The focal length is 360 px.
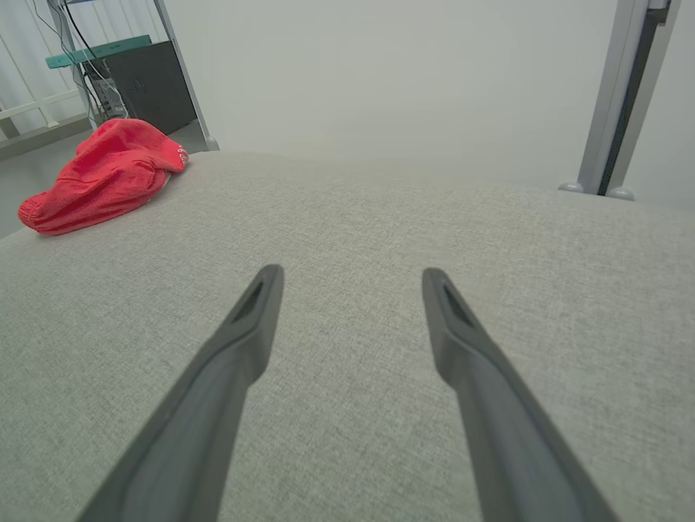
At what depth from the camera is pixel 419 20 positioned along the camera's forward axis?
0.56 metres

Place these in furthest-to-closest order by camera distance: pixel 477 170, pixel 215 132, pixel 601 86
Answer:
pixel 215 132
pixel 477 170
pixel 601 86

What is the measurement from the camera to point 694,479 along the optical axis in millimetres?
125

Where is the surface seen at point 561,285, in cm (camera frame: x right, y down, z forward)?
(13.3, 1.5, 21.6)

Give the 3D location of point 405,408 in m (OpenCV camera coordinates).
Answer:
(0.027, 0.070, 0.168)

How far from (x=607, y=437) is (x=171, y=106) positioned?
7.795 ft

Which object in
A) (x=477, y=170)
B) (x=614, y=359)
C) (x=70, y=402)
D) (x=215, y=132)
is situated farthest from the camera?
(x=215, y=132)

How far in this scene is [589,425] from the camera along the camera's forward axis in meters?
0.15

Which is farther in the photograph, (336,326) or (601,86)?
(601,86)

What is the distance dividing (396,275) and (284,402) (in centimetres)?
10.9

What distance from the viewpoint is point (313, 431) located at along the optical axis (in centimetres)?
16.7

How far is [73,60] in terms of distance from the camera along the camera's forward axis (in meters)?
1.65

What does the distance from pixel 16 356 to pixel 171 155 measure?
33.6 centimetres

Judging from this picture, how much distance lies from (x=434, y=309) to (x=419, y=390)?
0.10m

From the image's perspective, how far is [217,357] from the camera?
0.243 ft

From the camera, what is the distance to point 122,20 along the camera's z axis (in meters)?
2.67

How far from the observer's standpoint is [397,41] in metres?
0.60

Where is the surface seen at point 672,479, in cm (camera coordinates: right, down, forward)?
(12.5, 8.5, 12.7)

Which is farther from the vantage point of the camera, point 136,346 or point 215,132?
point 215,132

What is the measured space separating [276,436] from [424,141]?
0.63 metres

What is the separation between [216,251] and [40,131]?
318.3 cm

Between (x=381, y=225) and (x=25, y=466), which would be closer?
(x=25, y=466)

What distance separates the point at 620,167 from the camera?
519mm
